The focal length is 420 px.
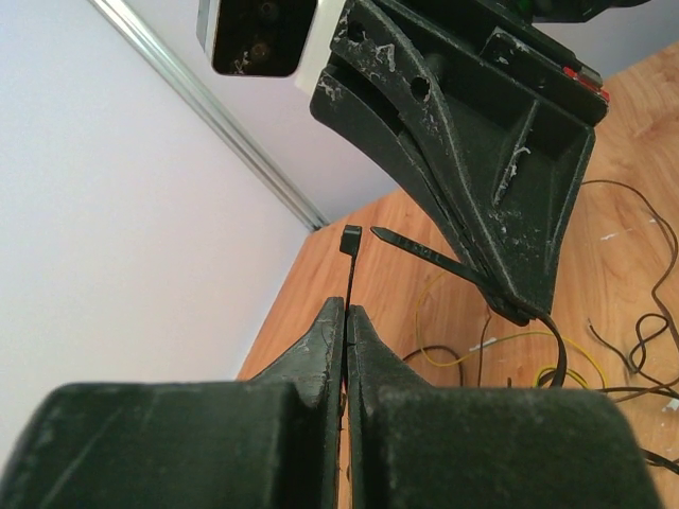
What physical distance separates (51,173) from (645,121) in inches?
28.63

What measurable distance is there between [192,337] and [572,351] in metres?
0.521

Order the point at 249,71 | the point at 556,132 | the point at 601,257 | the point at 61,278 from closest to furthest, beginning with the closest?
the point at 556,132 → the point at 249,71 → the point at 601,257 → the point at 61,278

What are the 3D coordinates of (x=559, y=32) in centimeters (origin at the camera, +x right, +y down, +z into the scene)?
(29.0, -30.7, 55.6)

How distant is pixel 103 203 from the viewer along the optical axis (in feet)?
1.963

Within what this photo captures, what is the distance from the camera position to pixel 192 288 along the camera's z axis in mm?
659

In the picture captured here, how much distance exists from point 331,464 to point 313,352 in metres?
0.034

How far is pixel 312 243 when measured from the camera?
81.7 centimetres

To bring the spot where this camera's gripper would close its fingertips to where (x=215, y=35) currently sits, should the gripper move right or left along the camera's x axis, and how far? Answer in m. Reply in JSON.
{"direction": "left", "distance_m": 0.053}

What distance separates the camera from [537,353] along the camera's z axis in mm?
324

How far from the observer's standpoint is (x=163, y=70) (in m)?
0.756

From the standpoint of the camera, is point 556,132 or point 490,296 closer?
point 490,296

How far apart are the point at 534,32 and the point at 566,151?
4.6 centimetres

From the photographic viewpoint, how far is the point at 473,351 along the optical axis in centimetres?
36.8

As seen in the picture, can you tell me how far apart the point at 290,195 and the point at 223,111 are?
0.686 ft

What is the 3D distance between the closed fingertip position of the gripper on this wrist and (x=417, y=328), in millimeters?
305

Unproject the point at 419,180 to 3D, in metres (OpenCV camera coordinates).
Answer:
(0.026, -0.028, 0.147)

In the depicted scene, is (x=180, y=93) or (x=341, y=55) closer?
(x=341, y=55)

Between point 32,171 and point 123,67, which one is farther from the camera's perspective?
point 123,67

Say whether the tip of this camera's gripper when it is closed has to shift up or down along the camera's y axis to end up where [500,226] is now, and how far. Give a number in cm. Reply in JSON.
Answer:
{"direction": "up", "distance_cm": 2.8}

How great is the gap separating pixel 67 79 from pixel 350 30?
66.0cm

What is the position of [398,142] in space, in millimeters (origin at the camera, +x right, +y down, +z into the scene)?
(19, -43, 153)

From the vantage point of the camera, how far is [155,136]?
70.2 cm

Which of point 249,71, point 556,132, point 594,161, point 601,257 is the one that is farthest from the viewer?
point 594,161

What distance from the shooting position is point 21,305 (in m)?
0.486

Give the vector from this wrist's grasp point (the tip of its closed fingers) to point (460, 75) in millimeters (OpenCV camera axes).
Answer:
(42, -85, 0)

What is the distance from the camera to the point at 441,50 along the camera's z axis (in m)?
0.147
